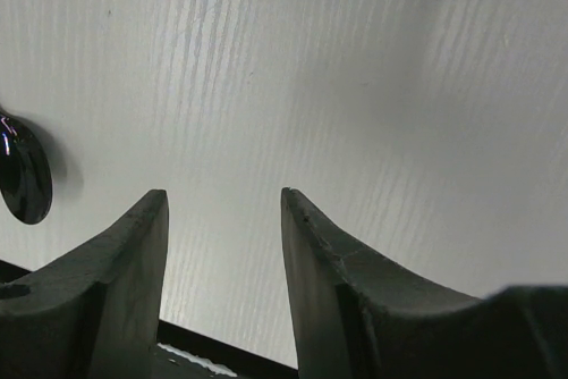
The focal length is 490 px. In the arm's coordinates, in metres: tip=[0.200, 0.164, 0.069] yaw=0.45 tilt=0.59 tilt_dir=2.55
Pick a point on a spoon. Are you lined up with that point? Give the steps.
Spoon: pixel (20, 163)
Where the gripper would land: (272, 126)
Error right in the picture ≈ -0.121 m
Error up in the picture ≈ -0.028 m
Picture right, in the arm's axes = (cos(yaw), sin(yaw)) = (cos(0.45), sin(0.45)) = (0.900, 0.435)
Picture up, in the arm's axes = (-sin(yaw), cos(yaw)) = (-0.435, 0.900)
Move = error right × picture right + error up × picture up = -0.121 × (0.900, 0.435) + (-0.028) × (-0.435, 0.900) = (-0.097, -0.078) m
Target = tip + move = (0.200, 0.164) + (-0.097, -0.078) = (0.103, 0.086) m
Length of the move = √((-0.097)² + (-0.078)²) = 0.124 m
Lined up (within 0.02 m)? 0.124 ≥ 0.02, so no
